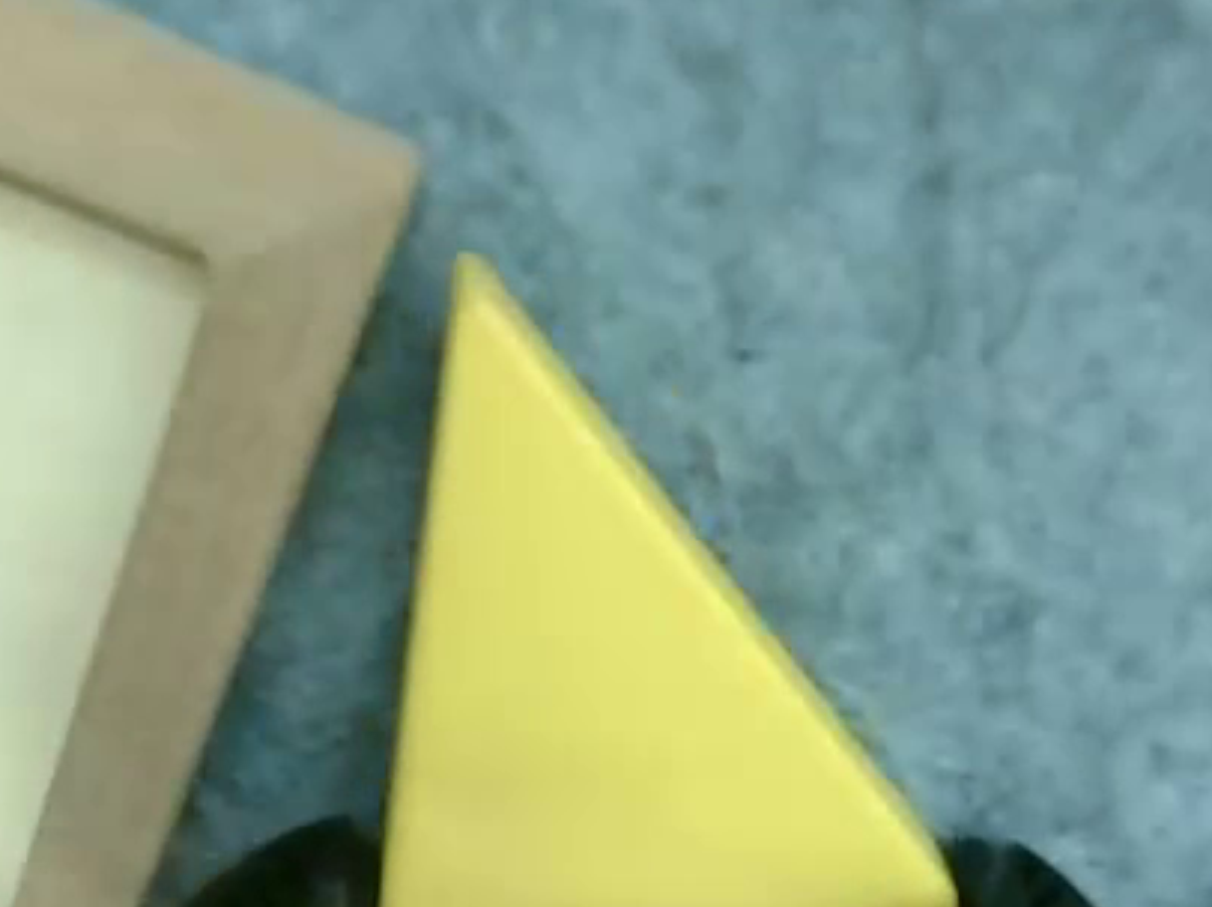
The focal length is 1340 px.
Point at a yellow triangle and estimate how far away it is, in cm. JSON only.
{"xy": [655, 857], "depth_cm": 10.2}
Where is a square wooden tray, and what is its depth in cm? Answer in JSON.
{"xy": [70, 126], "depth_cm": 8.1}
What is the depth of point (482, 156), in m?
0.089
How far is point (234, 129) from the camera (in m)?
0.081
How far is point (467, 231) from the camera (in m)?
0.092
